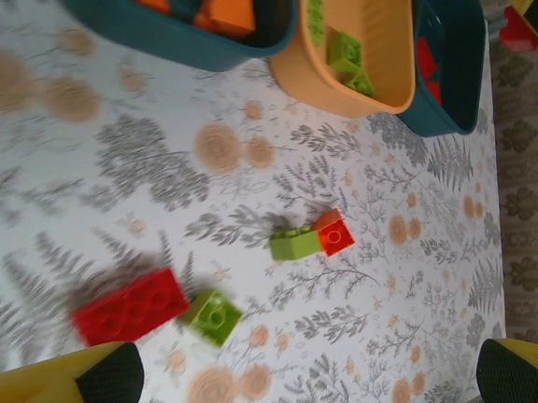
For someone standing across from the camera and looking straight back at it, is the red lego seen at [127, 312] to the left or right of the orange lego seen at [229, 18]? Format: JSON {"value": "right"}
Suppose a calibration error shifted a marker from the green lego seen at [212, 316] to the red lego seen at [127, 312]. In which direction is the shift, left or right? Format: JSON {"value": "left"}
From which side should air be blown at the orange bin seen at [380, 23] to move it toward the photo's middle, right or left? Format: JSON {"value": "right"}
